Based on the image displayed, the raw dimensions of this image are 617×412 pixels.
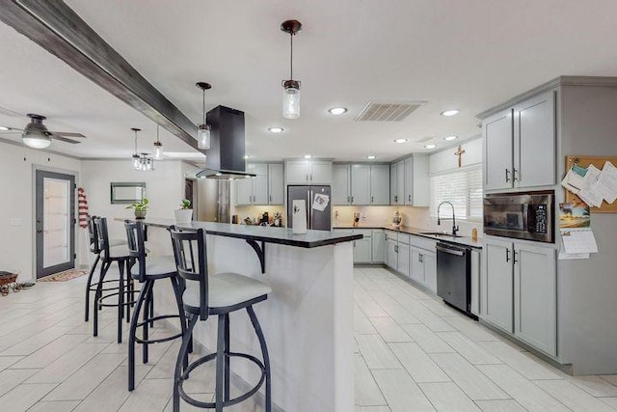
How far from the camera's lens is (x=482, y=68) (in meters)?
2.26

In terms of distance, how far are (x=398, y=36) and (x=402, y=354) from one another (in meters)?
2.57

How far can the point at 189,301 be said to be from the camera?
163 centimetres

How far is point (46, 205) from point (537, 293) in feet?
24.4

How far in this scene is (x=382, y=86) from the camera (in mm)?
2592

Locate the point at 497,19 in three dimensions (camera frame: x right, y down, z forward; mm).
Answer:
(1065, -1046, 1679)

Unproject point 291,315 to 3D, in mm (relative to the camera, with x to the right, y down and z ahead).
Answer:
(-103, 663, 1818)

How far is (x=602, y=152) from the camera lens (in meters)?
2.46

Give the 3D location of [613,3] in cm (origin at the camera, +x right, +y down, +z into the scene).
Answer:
(158, -105, 155)

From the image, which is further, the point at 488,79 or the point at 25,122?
the point at 25,122

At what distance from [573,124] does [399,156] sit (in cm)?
372

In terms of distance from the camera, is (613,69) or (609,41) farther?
(613,69)

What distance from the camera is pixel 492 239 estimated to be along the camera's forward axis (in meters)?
3.22

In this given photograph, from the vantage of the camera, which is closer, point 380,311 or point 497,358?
point 497,358

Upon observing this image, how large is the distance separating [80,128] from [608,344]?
610 centimetres

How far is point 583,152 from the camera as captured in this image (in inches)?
96.3

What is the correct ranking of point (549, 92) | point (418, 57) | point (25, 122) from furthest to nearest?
point (25, 122) > point (549, 92) > point (418, 57)

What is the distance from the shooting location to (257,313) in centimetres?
206

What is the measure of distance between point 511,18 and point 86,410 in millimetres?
3545

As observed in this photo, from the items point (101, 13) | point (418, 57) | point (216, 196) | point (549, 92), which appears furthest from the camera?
point (216, 196)

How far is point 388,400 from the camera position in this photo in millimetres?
2074

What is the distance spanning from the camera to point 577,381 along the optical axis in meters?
2.33

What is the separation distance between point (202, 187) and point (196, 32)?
6732 mm
